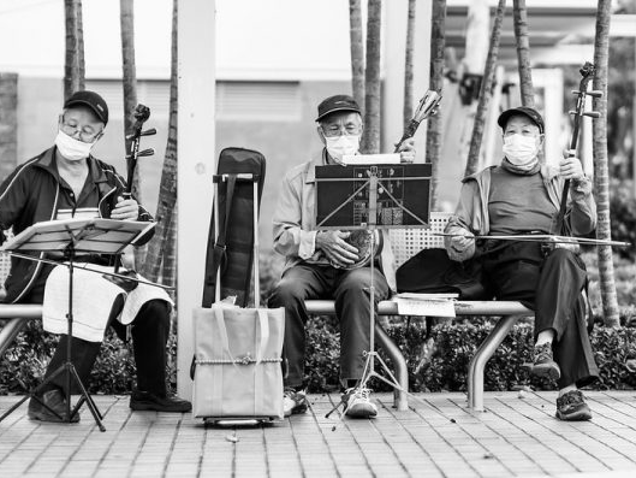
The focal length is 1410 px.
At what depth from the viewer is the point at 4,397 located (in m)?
7.82

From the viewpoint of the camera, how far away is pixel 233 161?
277 inches

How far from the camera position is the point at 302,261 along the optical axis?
753 centimetres

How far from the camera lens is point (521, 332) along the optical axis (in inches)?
329

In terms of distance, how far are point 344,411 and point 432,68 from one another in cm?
292

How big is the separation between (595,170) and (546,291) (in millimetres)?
1889

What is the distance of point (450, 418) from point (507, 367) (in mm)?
1294

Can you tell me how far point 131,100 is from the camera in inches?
356

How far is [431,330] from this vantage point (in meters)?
7.89

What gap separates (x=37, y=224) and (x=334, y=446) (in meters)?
1.64

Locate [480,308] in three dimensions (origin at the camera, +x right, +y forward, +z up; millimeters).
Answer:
(834, 7260, -358)

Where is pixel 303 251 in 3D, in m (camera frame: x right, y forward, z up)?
(-0.08, 7.41, -0.06)

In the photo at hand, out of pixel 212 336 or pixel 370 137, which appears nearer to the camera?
pixel 212 336

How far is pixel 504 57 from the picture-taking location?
58.0 feet

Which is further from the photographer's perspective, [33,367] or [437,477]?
[33,367]

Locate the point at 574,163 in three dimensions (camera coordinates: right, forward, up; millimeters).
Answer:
(1310, 7229, 387)

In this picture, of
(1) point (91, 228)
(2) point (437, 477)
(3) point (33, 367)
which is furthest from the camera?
(3) point (33, 367)

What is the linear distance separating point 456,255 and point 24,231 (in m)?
2.39

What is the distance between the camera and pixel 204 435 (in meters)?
6.55

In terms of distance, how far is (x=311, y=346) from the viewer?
818 centimetres

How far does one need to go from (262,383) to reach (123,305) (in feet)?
3.03

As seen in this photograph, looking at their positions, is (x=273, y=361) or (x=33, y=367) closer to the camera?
(x=273, y=361)

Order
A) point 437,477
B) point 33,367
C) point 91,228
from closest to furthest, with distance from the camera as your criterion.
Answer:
point 437,477 < point 91,228 < point 33,367
